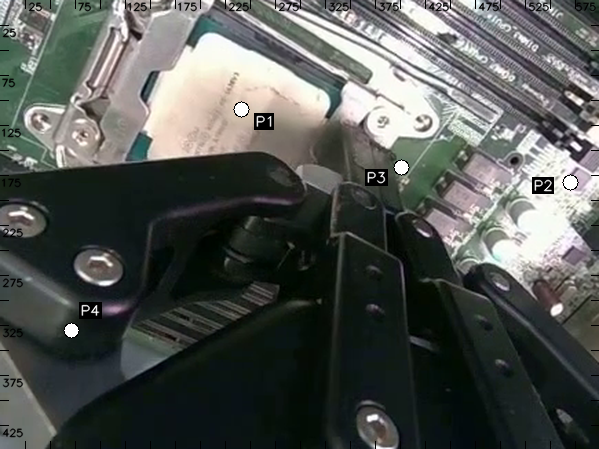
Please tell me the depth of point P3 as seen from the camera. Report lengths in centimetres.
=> The camera is 16.6 centimeters from point P3.
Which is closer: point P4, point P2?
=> I'd say point P4.
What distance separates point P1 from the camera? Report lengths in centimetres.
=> Looks like 14.8 centimeters.
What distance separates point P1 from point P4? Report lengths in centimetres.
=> ~9.0 centimeters
